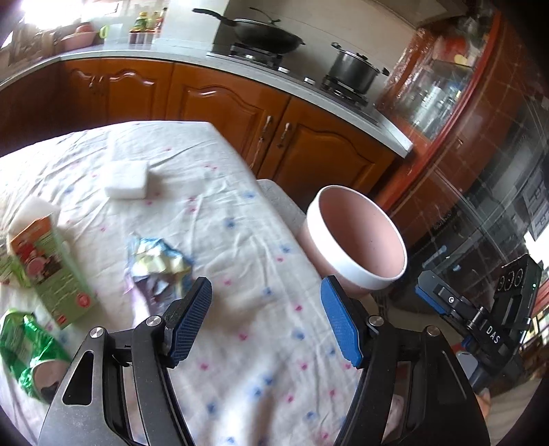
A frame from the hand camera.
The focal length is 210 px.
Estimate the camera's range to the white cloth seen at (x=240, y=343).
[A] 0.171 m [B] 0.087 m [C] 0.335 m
A
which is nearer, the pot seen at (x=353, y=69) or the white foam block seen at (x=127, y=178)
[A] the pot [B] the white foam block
B
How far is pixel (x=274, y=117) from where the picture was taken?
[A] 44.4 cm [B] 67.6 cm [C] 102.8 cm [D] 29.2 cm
B
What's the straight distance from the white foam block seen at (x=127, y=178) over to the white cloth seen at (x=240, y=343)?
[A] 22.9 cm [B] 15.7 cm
A
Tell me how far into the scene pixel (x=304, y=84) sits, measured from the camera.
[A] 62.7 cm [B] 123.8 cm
A
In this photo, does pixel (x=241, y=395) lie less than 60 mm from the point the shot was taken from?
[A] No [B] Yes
A
